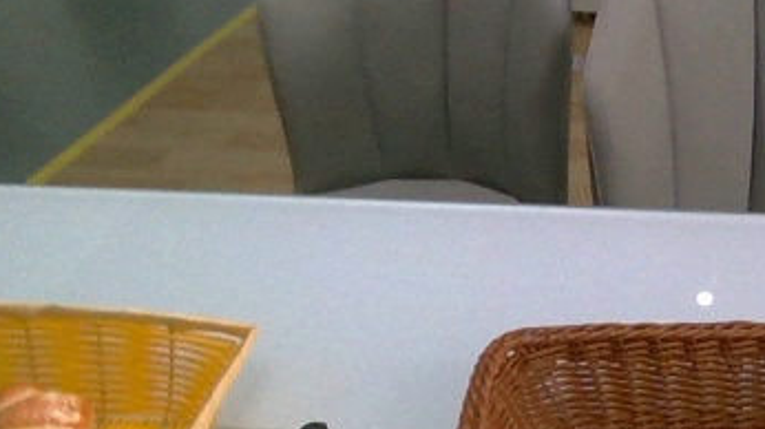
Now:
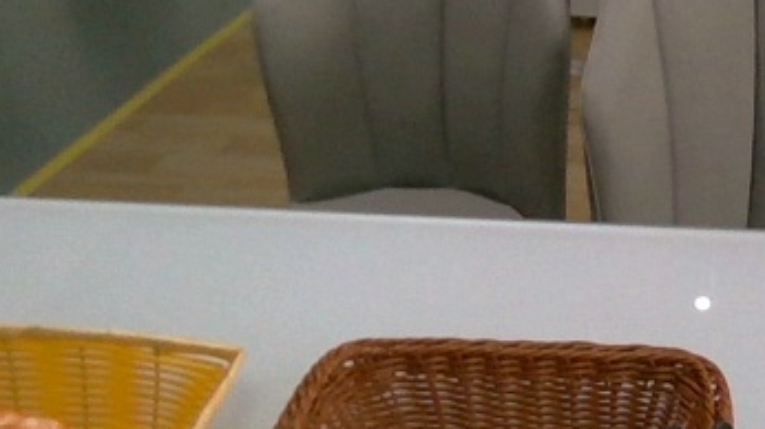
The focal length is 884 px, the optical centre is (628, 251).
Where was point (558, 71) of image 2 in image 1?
[560, 65]
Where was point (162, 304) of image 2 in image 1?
[174, 287]
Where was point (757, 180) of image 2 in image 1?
[757, 170]
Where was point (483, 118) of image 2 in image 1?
[486, 109]
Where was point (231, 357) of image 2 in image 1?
[243, 334]
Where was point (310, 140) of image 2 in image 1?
[315, 132]
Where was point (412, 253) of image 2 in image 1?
[418, 237]
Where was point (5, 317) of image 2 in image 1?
[21, 300]
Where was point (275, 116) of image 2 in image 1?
[280, 108]
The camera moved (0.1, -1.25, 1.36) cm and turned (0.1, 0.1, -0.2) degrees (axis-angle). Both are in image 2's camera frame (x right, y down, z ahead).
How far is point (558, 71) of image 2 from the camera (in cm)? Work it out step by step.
Match in image 1: (560, 65)
Lens distortion: small
With the camera's turn undone = (560, 65) rotated by (-0.1, -0.1, 0.2) degrees = (559, 66)
Shift in y = 66 − 71 = -5 px, too small to triangulate
Depth ≈ 111.9 cm
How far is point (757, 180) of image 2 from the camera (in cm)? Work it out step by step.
Match in image 1: (757, 170)
Lens distortion: small
With the camera's turn undone = (757, 170) rotated by (-0.1, -0.1, 0.2) degrees = (756, 172)
Shift in y = 172 − 180 = -8 px, too small to triangulate
Depth ≈ 106.3 cm
